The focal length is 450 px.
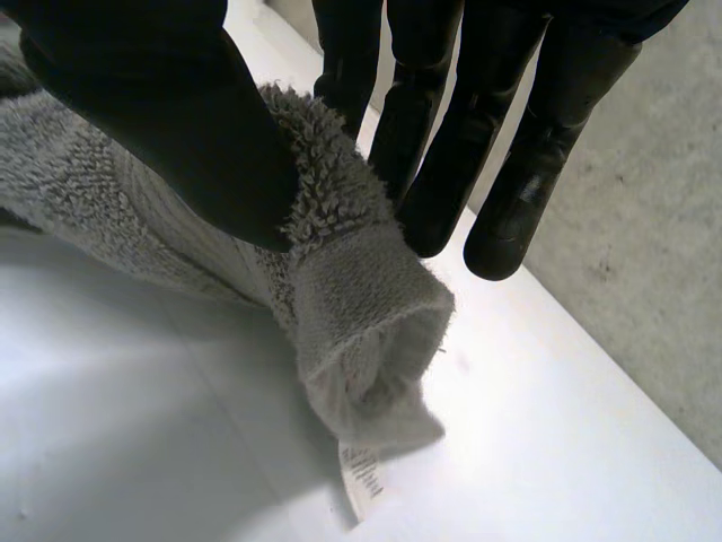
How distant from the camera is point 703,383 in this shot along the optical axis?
1.767ft

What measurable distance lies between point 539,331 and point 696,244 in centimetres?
22.5

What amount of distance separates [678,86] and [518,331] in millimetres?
356

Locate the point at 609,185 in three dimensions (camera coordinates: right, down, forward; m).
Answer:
(0.328, -0.106, 0.573)

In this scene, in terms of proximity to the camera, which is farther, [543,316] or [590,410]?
[543,316]

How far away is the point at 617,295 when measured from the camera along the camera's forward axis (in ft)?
1.908

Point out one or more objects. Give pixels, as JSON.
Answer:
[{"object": "small white label", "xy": [364, 481]}]

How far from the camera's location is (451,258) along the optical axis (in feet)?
1.610

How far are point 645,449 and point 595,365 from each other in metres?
0.108

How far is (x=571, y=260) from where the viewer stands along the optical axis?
1.999 feet

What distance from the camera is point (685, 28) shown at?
0.511m

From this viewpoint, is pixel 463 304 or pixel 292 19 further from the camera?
pixel 292 19

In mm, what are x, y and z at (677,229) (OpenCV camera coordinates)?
(390, -46, 536)

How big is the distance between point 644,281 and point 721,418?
183 millimetres

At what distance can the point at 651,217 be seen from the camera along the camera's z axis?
551 mm

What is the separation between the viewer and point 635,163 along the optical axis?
0.554m

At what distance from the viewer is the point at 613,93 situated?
21.98 inches

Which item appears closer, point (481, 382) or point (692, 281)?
point (481, 382)
